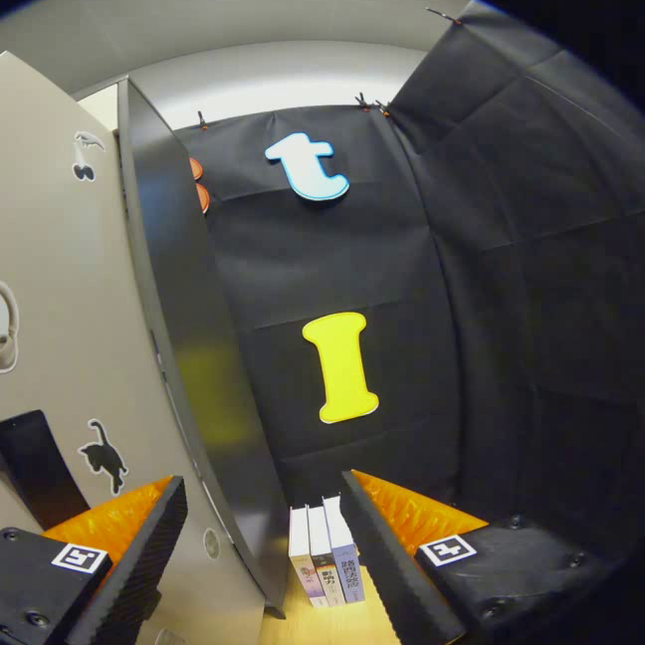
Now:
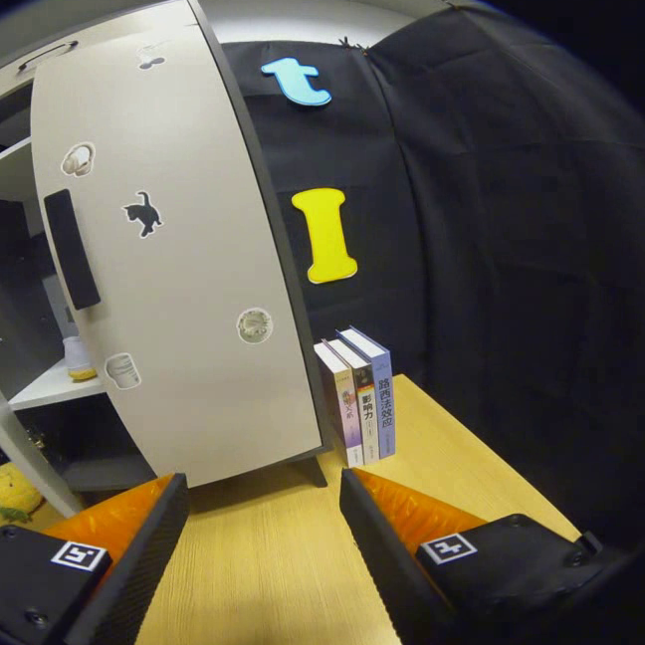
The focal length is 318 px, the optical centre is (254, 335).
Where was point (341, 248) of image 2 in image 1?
[360, 383]
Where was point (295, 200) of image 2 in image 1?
[306, 331]
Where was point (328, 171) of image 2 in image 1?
[347, 288]
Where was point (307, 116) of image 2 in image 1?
[321, 215]
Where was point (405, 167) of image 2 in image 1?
[441, 268]
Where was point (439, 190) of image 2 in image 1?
[479, 297]
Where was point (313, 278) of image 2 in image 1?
[325, 418]
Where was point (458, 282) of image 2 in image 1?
[496, 407]
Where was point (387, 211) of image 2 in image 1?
[418, 329]
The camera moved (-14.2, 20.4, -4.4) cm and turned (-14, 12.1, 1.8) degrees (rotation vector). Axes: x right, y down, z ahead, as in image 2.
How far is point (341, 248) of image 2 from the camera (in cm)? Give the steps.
In image 1: (360, 383)
Lens distortion: too large to triangulate
Depth ~ 81.8 cm
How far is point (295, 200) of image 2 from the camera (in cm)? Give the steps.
In image 1: (306, 331)
Lens distortion: too large to triangulate
Depth ~ 75.5 cm
